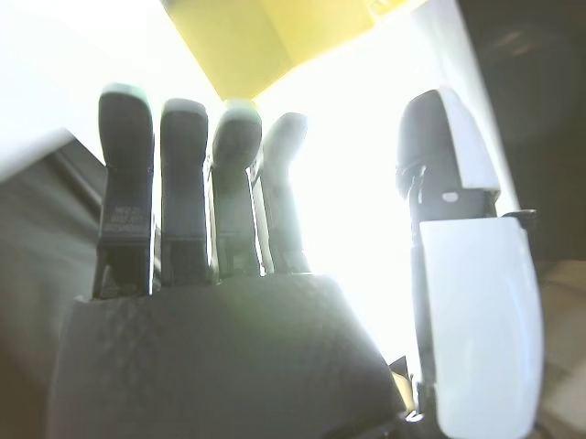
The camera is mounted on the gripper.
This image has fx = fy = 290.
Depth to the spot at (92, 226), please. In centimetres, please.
Depth: 47.8 centimeters.

